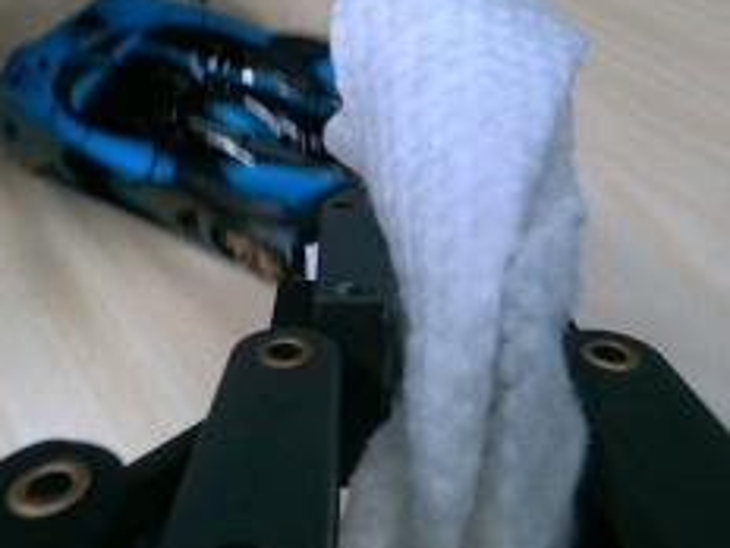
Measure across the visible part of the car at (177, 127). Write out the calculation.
Actual size ~ 6.2 cm
Endpoints: (138, 213), (229, 15)
Size in the image = sqrt((229 - 138)**2 + (213 - 15)**2) = 218 px
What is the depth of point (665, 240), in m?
0.16
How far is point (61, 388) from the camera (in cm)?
16.3
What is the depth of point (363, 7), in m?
0.09
